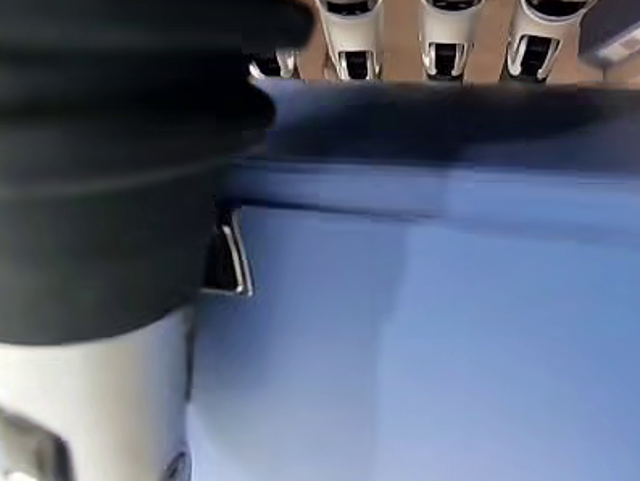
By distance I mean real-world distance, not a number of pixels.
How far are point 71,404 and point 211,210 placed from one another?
35mm

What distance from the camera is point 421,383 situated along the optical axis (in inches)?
3.66

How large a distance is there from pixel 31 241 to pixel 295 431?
69 millimetres

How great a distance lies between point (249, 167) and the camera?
0.085 meters

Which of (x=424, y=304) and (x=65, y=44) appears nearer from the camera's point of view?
(x=65, y=44)

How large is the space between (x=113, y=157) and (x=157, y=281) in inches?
0.76

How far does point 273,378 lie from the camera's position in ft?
0.351

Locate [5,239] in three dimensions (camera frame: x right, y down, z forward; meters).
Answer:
(-0.038, 0.000, 0.065)

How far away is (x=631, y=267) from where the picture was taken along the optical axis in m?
0.071

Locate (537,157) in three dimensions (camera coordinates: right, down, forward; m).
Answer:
(0.034, -0.013, 0.078)

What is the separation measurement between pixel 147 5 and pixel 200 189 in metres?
0.023

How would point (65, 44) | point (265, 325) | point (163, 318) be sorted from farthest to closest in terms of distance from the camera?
1. point (265, 325)
2. point (163, 318)
3. point (65, 44)

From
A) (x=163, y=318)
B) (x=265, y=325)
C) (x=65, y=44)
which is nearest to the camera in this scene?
(x=65, y=44)

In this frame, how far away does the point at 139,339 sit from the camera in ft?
0.249

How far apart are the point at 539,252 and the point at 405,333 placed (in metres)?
0.027

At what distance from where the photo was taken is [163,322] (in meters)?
0.077

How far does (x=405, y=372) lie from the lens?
0.093 m

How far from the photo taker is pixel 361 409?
10.1 centimetres

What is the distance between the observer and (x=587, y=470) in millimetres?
88

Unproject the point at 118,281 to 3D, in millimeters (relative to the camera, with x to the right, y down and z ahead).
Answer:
(-27, 5, 70)

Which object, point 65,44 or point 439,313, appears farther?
point 439,313

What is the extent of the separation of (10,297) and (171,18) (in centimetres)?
4.0

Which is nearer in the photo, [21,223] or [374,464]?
[21,223]
